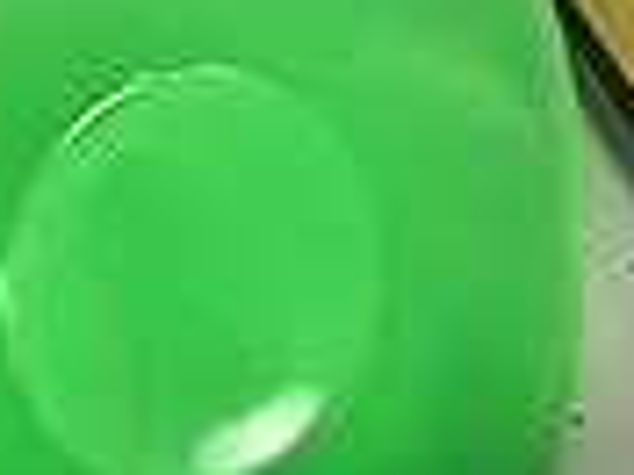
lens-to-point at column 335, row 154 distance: 6 in
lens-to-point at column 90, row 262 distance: 8 in
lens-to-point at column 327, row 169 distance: 7 in
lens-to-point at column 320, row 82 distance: 6 in
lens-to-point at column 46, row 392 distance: 8 in
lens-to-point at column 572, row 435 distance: 5 in
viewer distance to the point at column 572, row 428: 5 in
